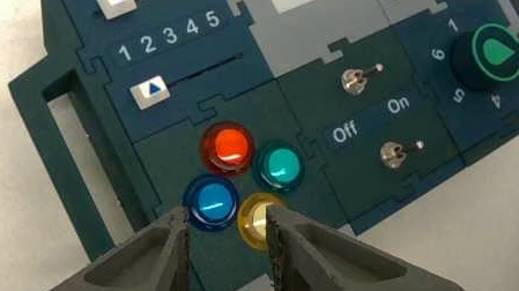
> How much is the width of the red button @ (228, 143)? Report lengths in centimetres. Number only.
3.0
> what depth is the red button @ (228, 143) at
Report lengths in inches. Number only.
11.4
